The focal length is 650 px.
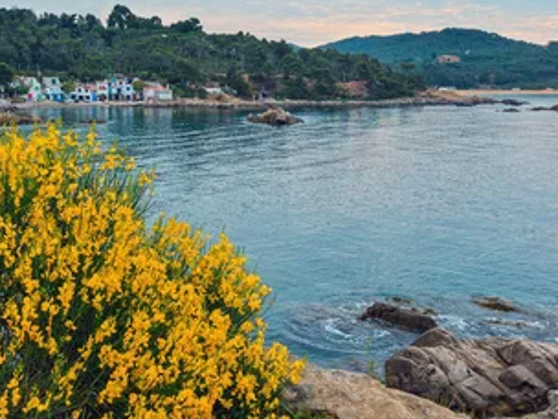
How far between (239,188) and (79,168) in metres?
38.8

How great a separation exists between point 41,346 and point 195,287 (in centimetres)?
308

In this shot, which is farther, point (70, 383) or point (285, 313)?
point (285, 313)

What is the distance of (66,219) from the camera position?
8290 mm

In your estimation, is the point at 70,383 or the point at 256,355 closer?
the point at 70,383

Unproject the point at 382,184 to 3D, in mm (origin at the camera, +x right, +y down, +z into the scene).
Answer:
(8195, -2033, 52925)

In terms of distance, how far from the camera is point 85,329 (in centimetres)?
783

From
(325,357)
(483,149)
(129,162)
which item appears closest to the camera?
(129,162)

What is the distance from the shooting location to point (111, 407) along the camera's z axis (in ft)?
26.1

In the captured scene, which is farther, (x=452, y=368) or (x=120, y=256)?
(x=452, y=368)

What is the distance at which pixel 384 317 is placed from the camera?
25722mm

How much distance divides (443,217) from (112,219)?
35.5 meters

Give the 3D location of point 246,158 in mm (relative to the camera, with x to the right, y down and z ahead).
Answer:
(-3267, -5009, 63727)

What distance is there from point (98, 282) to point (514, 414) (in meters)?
13.8

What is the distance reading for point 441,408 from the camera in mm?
12334

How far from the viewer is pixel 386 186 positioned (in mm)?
52195

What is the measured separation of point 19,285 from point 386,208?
38.1m

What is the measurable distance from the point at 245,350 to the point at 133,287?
2.42m

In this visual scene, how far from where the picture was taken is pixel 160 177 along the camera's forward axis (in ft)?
165

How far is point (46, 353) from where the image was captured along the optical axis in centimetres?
740

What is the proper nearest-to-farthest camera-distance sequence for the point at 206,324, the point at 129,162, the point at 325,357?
the point at 206,324, the point at 129,162, the point at 325,357

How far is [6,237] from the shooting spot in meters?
7.45

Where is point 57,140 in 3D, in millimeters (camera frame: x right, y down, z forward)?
(-3338, -1035, 9438)
